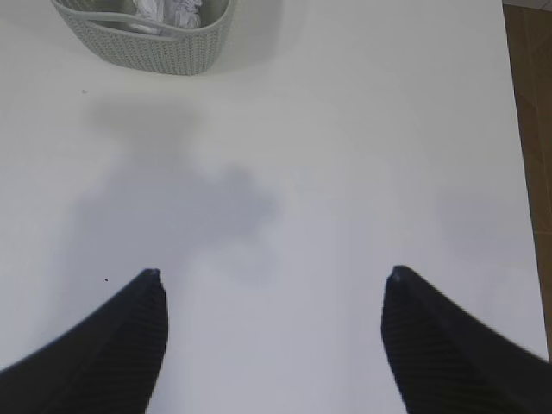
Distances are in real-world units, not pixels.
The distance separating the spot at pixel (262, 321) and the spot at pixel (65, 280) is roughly 0.17 m.
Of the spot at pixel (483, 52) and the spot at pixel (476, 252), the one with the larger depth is the spot at pixel (483, 52).
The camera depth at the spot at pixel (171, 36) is 0.35 m.
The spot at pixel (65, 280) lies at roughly 0.36 m from the camera.
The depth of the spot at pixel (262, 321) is 0.37 m.
